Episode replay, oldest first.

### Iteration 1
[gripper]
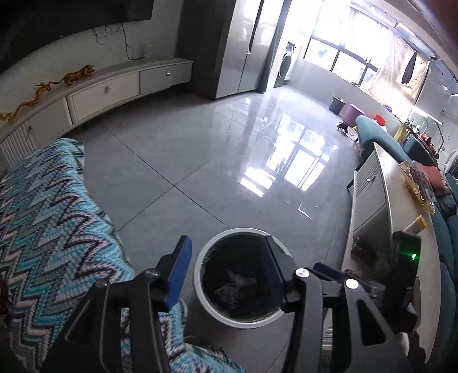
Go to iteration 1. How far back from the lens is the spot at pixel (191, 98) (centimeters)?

149.9 centimeters


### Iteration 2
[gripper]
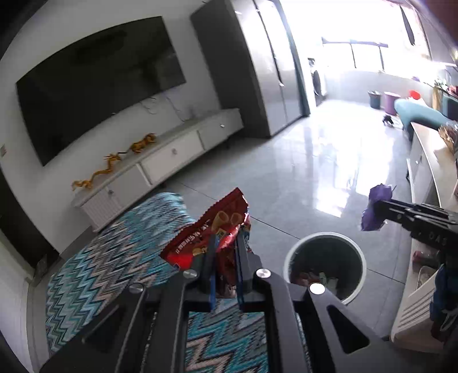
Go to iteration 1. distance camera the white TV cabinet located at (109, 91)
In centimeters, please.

88.9 centimeters

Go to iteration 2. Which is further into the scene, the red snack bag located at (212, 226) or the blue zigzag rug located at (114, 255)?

the blue zigzag rug

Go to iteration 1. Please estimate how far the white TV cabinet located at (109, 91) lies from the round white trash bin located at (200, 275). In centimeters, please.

131.0 centimeters

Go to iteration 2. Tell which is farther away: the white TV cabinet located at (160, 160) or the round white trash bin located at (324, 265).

the white TV cabinet

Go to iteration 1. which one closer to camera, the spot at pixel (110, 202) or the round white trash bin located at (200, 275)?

the round white trash bin located at (200, 275)

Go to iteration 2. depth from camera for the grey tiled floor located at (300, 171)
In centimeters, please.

119.0 centimeters

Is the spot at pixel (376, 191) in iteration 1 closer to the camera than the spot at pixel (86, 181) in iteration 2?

yes

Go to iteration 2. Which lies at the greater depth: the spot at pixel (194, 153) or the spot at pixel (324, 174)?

the spot at pixel (194, 153)

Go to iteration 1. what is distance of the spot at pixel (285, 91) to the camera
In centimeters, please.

241.7 centimeters

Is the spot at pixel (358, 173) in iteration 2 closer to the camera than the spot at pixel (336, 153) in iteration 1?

yes

